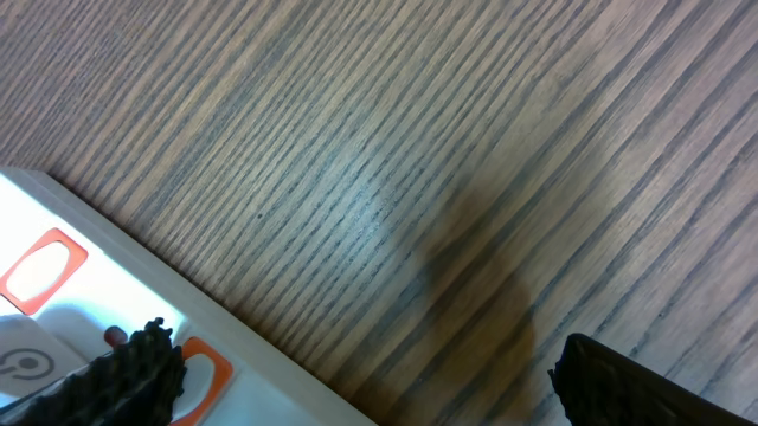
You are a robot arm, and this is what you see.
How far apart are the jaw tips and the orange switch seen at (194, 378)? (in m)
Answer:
~0.050m
